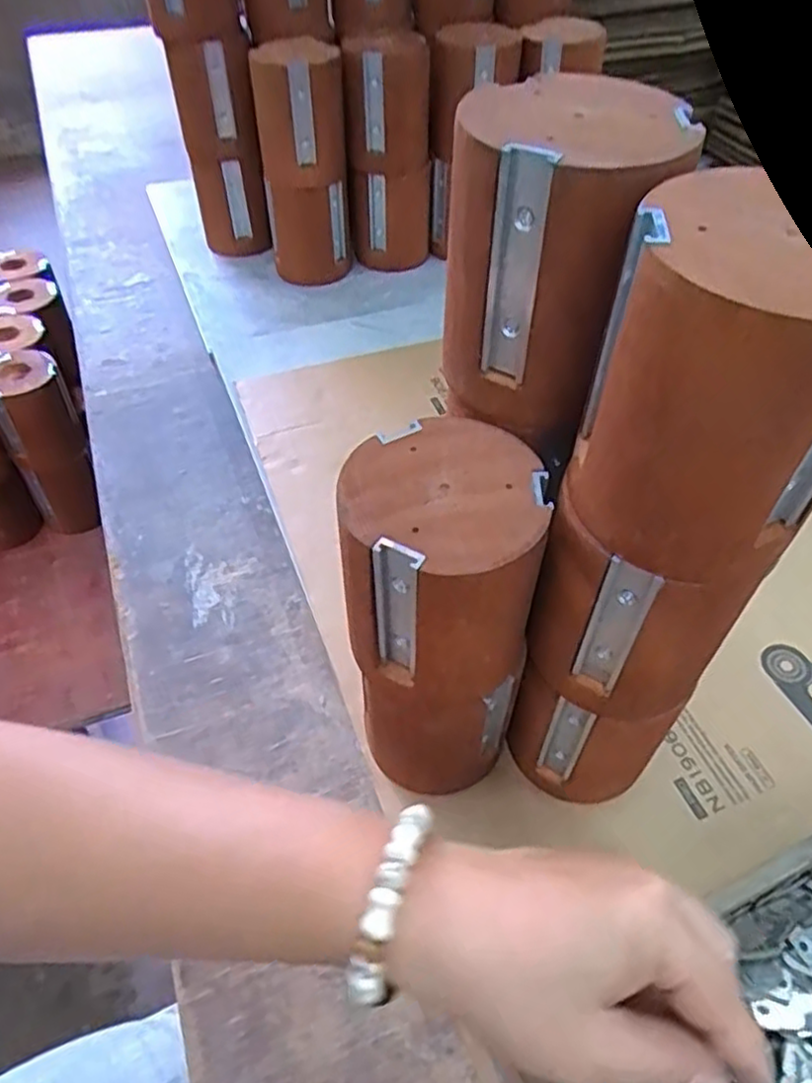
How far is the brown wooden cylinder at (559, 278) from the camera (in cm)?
26.3
